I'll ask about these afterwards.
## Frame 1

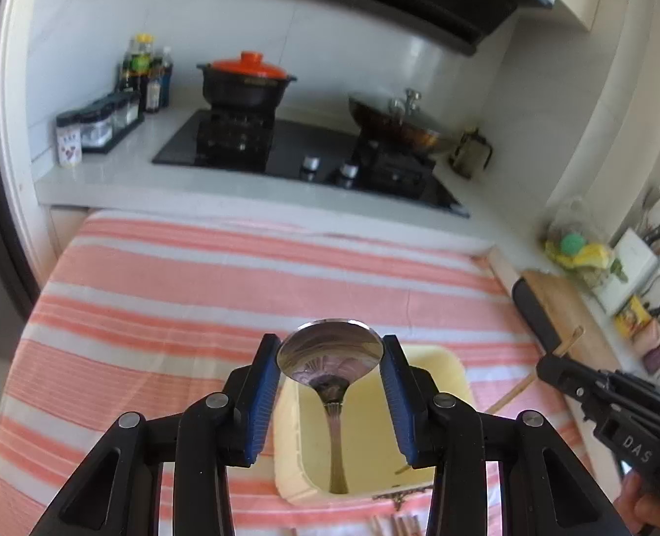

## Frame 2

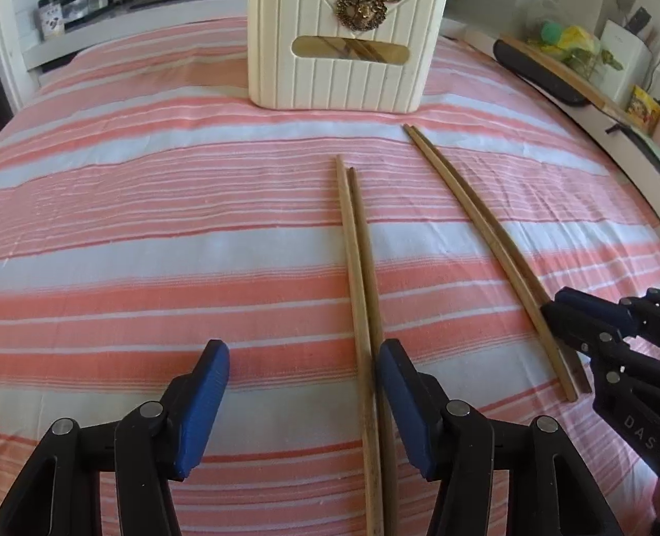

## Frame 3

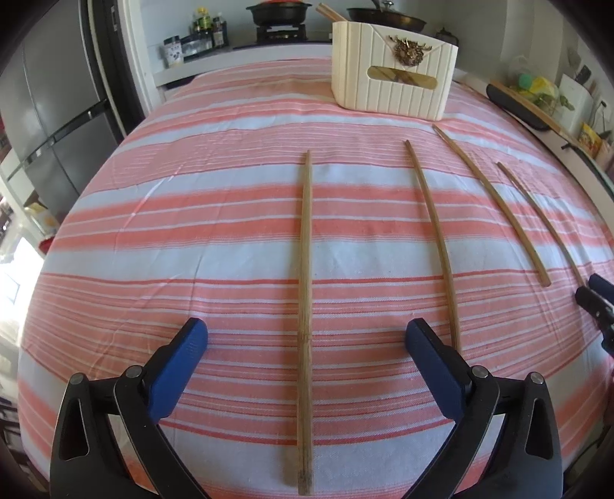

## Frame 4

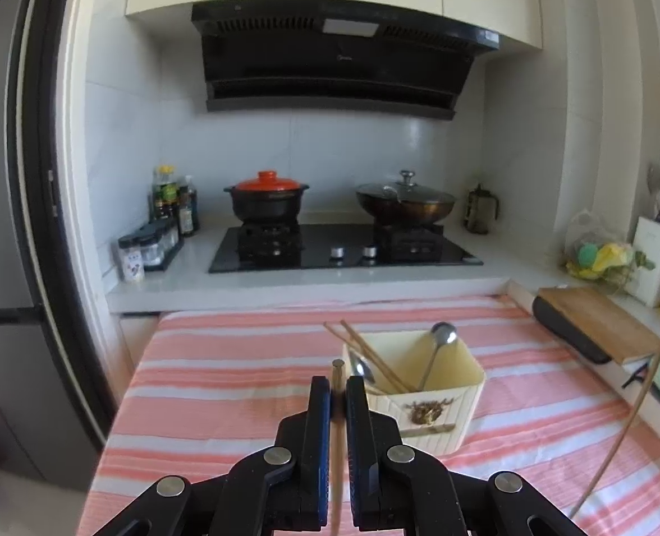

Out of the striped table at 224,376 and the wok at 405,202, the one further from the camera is the wok.
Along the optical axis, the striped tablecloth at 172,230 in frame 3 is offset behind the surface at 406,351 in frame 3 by 0.048 m.
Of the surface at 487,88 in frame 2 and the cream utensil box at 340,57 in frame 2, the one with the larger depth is the surface at 487,88 in frame 2.
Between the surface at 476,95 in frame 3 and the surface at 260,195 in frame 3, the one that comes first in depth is the surface at 260,195 in frame 3.
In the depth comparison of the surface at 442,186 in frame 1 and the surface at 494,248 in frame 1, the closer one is the surface at 494,248 in frame 1.
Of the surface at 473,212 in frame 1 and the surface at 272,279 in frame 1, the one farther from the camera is the surface at 473,212 in frame 1.
